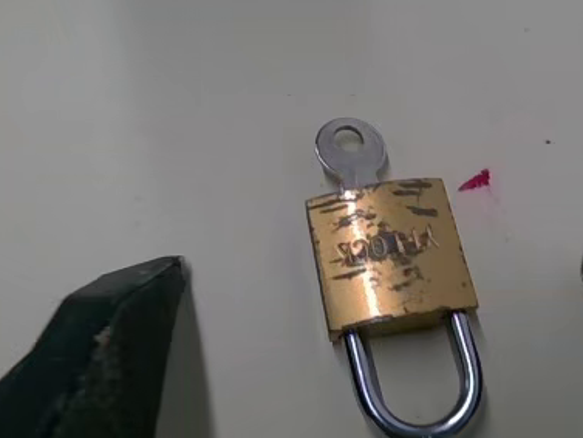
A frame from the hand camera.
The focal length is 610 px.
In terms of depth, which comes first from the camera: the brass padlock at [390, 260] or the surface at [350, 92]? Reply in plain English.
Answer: Looking at the brass padlock at [390, 260] and the surface at [350, 92], what sits nearer the lens is the brass padlock at [390, 260].
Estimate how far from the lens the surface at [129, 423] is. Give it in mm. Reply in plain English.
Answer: The z-distance from the camera to the surface at [129, 423] is 75 mm.
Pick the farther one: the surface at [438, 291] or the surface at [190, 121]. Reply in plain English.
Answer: Of the surface at [438, 291] and the surface at [190, 121], the one farther from the camera is the surface at [190, 121].
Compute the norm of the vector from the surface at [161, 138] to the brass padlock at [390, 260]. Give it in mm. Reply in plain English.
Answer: The brass padlock at [390, 260] lies at a distance from the surface at [161, 138] of about 50 mm.
